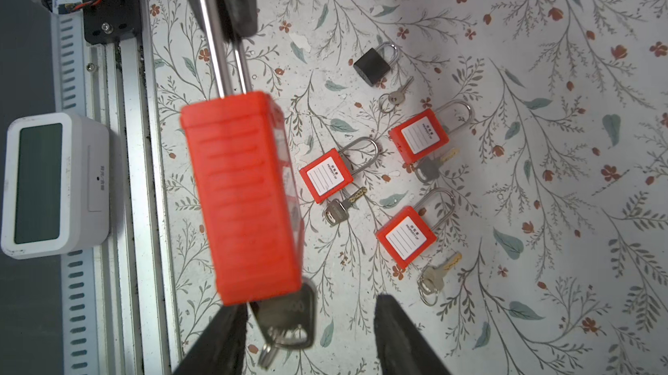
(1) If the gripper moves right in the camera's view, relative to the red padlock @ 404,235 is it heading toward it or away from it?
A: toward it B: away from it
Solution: A
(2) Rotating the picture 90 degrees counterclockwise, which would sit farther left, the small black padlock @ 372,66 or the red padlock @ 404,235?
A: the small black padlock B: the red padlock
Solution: A
